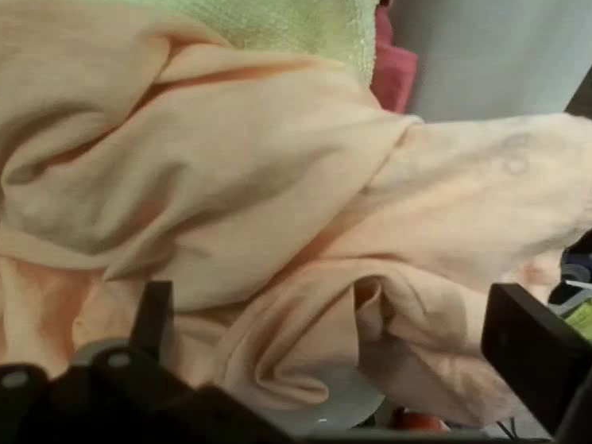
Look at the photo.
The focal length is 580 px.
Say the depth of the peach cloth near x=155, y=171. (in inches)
Approximately 8.1 inches.
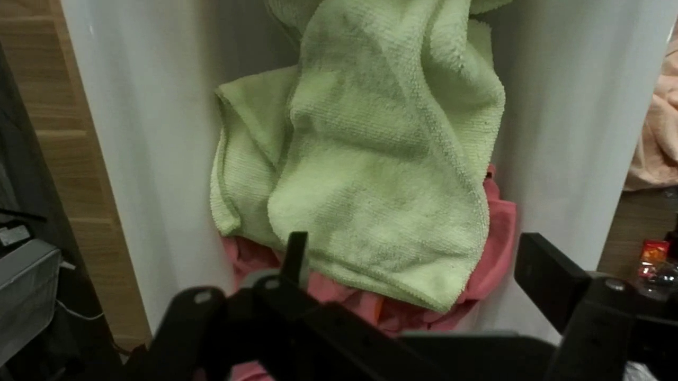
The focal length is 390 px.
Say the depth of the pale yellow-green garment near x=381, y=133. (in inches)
Approximately 9.6 inches.
